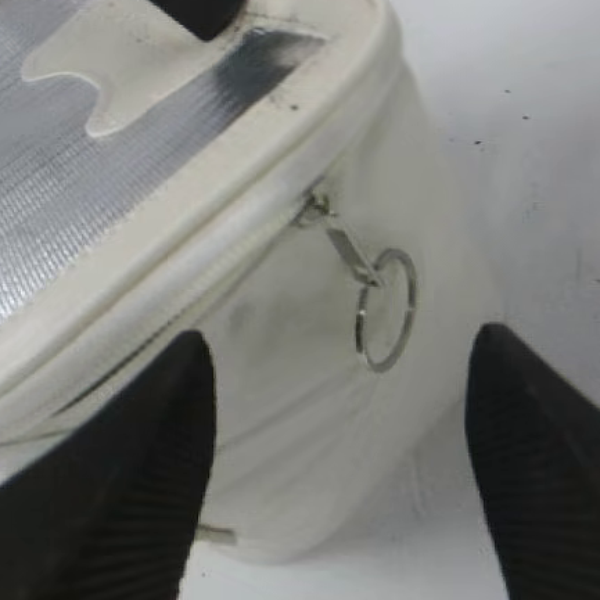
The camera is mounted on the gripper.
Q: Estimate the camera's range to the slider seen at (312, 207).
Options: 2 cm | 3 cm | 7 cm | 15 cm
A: 15 cm
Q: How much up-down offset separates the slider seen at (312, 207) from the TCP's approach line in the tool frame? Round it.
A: Up: 2 cm
